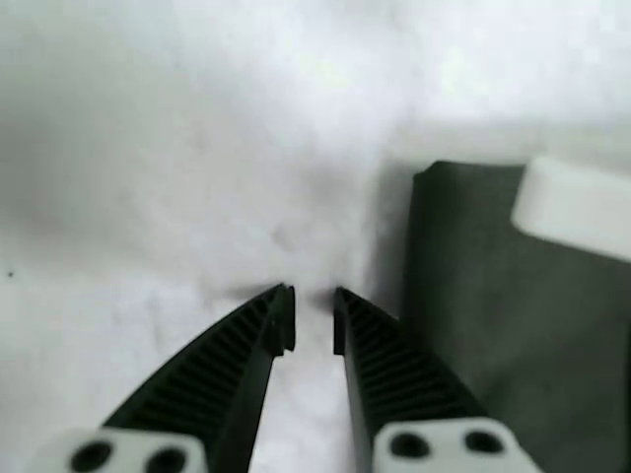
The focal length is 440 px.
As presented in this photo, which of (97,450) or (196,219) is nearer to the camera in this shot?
(97,450)

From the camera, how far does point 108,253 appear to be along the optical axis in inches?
4.72

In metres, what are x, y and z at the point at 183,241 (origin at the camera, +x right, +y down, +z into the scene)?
(-0.035, 0.002, 0.118)

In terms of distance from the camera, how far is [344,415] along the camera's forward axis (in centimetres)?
14.9

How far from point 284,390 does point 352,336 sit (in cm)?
4.9

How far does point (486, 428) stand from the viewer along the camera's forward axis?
77mm

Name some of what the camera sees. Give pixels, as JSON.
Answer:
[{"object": "shirt", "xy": [483, 336]}]

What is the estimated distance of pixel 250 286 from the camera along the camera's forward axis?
0.411ft

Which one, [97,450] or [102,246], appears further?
[102,246]

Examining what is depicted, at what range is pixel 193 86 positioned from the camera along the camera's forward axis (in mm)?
99

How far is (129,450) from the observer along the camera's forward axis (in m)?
0.07

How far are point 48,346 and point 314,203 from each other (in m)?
0.09

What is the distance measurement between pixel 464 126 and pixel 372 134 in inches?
0.84

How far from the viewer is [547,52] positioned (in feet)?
0.31

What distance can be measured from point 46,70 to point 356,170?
0.07 metres

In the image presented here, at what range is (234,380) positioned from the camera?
0.09 m

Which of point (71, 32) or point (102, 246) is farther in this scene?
point (102, 246)

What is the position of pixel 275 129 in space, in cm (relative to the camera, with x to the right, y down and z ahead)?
(-0.9, -2.5, 10.4)
